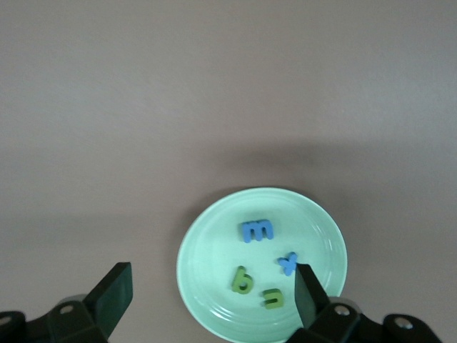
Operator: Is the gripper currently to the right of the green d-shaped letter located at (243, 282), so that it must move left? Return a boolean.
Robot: false
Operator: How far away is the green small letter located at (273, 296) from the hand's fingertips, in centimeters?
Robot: 21 cm
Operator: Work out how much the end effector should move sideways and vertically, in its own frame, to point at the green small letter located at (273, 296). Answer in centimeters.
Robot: 6 cm right, 11 cm down
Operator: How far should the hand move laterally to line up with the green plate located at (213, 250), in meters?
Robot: 0.01 m left
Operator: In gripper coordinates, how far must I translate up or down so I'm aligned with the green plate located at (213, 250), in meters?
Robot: 0.05 m down
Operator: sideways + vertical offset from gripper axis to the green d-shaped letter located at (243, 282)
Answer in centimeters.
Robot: 3 cm right, 9 cm down
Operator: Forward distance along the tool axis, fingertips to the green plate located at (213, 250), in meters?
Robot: 0.17 m
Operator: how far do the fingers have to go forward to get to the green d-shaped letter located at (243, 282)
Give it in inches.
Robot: 7 in
